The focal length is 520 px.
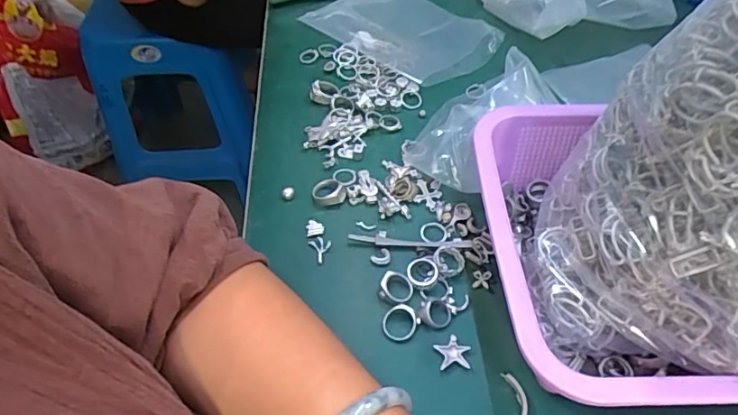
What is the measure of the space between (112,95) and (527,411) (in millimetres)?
1086

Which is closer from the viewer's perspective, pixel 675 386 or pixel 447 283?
pixel 675 386

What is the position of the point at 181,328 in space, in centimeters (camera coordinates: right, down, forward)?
(-10.6, 6.9, 29.2)

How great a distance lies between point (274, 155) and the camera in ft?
1.534

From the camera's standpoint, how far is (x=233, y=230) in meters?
0.335

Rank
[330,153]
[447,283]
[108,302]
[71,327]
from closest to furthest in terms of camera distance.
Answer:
[71,327]
[108,302]
[447,283]
[330,153]

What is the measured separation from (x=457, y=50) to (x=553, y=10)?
0.099 metres

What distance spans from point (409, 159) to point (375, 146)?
1.40 inches

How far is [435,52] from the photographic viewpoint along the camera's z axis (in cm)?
55.8

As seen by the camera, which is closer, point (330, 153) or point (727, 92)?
point (727, 92)

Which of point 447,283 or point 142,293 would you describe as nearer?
point 142,293

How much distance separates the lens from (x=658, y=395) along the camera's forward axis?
0.258 m

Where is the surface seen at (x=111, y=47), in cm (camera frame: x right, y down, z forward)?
(-49.9, -31.0, 100.3)

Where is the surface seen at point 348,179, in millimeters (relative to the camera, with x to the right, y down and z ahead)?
(-17, -24, 446)

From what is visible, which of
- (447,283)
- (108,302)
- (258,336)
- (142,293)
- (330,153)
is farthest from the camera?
(330,153)

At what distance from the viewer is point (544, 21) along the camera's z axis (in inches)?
20.47

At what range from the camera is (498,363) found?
13.66 inches

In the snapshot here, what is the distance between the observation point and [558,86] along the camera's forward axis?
0.579 m

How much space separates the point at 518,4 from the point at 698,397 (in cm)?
49.6

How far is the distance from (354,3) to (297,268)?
0.391m

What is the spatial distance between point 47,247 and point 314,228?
0.744 feet

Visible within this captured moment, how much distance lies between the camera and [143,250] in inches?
10.52

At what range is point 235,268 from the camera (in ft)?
1.014
